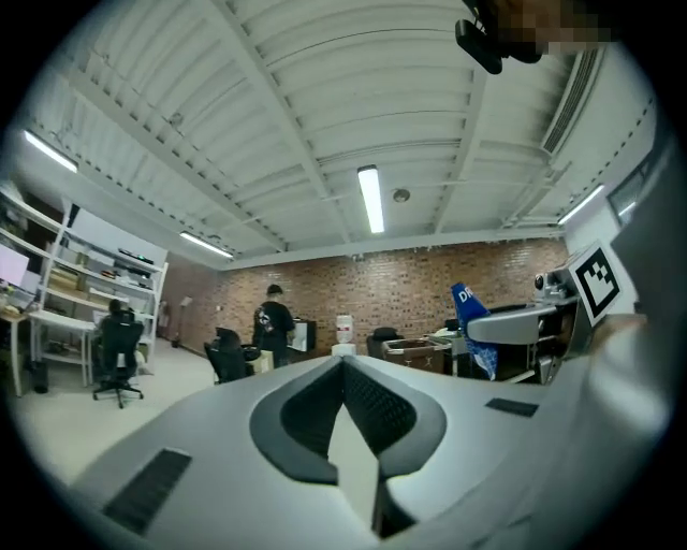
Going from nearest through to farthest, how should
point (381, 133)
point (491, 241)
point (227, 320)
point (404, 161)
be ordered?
point (381, 133) → point (404, 161) → point (491, 241) → point (227, 320)

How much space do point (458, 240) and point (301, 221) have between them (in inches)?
159.10

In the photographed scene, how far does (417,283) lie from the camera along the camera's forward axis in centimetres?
363.5

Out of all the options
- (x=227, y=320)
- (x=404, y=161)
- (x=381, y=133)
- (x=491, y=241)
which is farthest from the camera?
(x=227, y=320)

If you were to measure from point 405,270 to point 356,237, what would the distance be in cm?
157.4

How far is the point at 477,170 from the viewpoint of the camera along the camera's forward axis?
84.08 inches

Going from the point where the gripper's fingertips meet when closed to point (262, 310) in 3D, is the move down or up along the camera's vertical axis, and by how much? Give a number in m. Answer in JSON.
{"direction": "down", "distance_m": 0.601}

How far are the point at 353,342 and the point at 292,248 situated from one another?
10.963 ft

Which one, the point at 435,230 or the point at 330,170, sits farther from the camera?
the point at 435,230

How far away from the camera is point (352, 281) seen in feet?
13.41

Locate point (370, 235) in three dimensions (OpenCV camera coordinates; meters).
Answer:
(0.670, -1.007, 4.298)

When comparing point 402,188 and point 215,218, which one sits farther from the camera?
point 215,218

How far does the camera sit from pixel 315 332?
363.3 cm

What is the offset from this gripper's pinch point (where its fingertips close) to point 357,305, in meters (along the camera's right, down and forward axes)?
(0.279, 0.748, 3.768)

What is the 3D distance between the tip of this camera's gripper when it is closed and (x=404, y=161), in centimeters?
295.0

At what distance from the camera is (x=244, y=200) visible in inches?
116.00

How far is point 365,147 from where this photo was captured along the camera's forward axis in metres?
2.02

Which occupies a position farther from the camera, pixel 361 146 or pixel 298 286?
pixel 298 286

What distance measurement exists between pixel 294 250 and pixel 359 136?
369.1 cm

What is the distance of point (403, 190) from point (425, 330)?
2.90 m

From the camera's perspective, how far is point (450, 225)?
377.2cm

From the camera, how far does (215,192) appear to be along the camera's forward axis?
249.9 centimetres

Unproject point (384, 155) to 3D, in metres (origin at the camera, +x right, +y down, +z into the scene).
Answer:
(0.593, -1.811, 2.133)

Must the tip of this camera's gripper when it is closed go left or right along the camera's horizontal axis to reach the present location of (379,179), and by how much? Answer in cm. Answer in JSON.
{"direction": "right", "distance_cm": 58.4}

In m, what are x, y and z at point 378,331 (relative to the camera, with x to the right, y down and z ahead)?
(0.601, 1.097, 2.888)

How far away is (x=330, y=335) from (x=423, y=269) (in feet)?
9.23

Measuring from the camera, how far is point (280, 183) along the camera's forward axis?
8.633 feet
